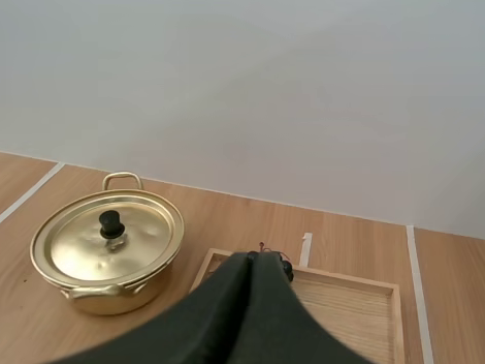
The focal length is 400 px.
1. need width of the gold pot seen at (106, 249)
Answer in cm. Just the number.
16.6
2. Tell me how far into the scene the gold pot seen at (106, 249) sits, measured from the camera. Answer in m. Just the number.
0.461
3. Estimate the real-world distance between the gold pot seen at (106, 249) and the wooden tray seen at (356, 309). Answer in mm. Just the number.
313
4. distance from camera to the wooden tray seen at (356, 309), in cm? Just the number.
50.9
